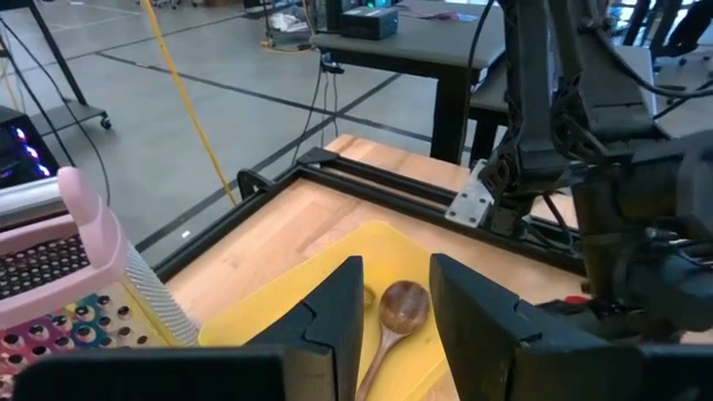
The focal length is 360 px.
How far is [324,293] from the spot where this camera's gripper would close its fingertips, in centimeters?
3.5

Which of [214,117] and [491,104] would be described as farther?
[214,117]

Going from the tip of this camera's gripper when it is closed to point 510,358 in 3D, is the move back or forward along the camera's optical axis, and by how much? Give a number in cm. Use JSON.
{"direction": "back", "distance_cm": 4.9}

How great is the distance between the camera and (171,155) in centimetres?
233.5

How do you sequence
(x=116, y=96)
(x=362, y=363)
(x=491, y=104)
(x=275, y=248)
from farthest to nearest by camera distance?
(x=116, y=96) > (x=491, y=104) > (x=275, y=248) > (x=362, y=363)

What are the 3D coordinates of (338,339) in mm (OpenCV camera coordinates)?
(-4, 23, 63)

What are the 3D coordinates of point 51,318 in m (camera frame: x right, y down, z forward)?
(-0.198, 0.073, 0.229)

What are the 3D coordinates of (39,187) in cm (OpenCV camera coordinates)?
(-19.8, -1.0, 22.0)

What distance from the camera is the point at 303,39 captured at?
159.08 inches

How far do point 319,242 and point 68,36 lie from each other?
5.02 meters

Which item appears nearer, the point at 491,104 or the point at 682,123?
the point at 491,104

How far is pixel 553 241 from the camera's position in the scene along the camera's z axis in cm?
51.7

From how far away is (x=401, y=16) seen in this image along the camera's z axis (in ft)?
3.62

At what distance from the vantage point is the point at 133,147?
241.2cm

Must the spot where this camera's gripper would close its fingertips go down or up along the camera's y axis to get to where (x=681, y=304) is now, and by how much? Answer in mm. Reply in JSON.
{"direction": "down", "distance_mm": 56}

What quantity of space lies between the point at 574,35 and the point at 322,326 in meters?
0.39

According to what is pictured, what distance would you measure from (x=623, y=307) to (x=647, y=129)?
158mm

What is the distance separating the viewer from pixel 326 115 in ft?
8.93

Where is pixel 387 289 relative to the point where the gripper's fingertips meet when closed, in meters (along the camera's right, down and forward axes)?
(0.025, 0.087, 0.342)

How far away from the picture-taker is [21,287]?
243mm

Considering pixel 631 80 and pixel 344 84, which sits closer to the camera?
pixel 631 80

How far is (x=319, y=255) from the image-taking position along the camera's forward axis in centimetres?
44.1

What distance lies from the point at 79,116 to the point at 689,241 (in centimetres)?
325.1

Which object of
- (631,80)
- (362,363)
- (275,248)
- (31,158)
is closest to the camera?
(631,80)

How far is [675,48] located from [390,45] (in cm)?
350.4

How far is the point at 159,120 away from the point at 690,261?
10.235 feet

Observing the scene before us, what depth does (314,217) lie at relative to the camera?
0.59m
